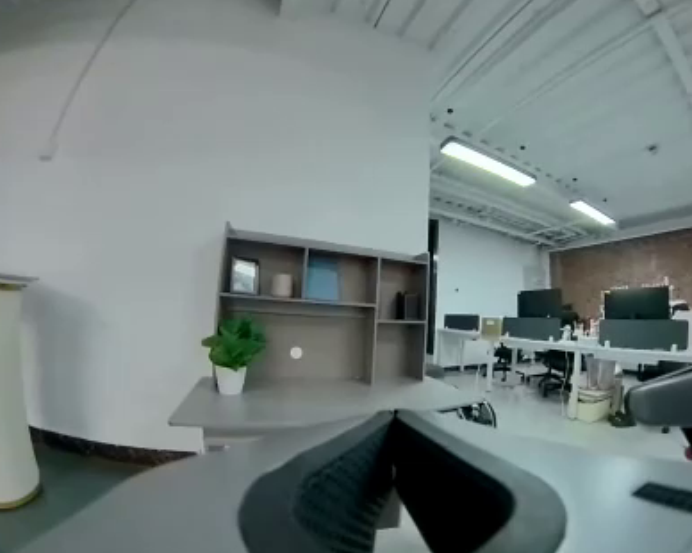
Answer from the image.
Is a potted plant in the frame? yes
Guess how far the desk seen at (307, 400) is from the lens. (Unit: centimetres) Roughly is fine. 87
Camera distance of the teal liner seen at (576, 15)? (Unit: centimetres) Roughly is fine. no teal liner in view
